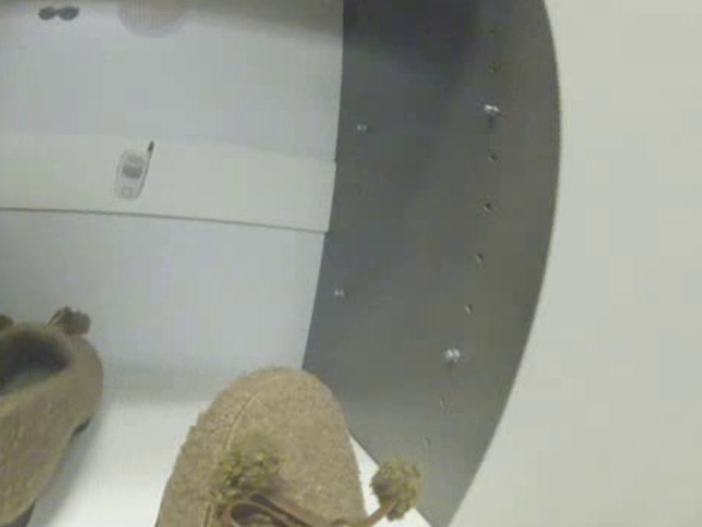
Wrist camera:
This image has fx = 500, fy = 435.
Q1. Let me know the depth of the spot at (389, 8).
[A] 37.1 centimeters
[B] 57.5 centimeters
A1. [A] 37.1 centimeters

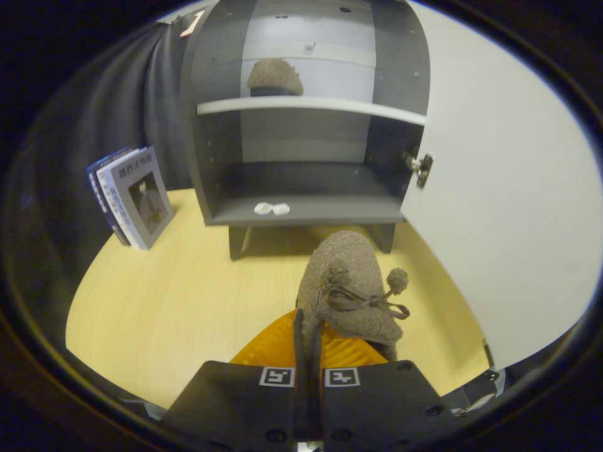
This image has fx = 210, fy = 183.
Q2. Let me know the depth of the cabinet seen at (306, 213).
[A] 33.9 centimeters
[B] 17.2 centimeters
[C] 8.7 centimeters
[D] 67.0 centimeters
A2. [A] 33.9 centimeters

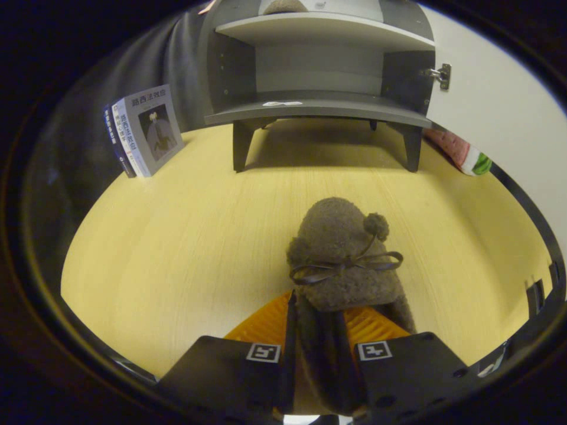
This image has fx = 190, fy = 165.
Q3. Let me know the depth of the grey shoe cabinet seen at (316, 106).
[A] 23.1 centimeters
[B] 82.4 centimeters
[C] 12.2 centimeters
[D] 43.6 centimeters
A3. [A] 23.1 centimeters

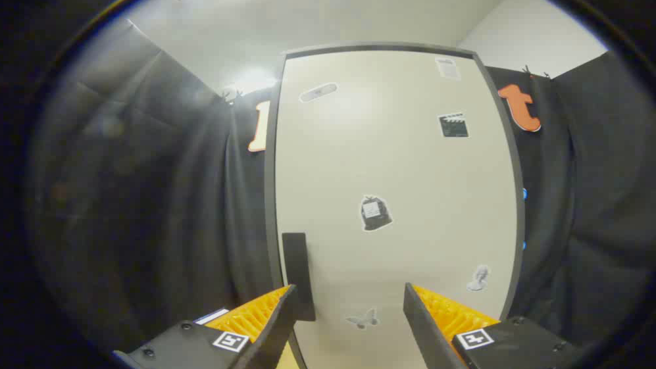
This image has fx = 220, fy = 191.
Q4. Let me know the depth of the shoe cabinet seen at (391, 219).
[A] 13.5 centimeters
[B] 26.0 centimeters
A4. [B] 26.0 centimeters

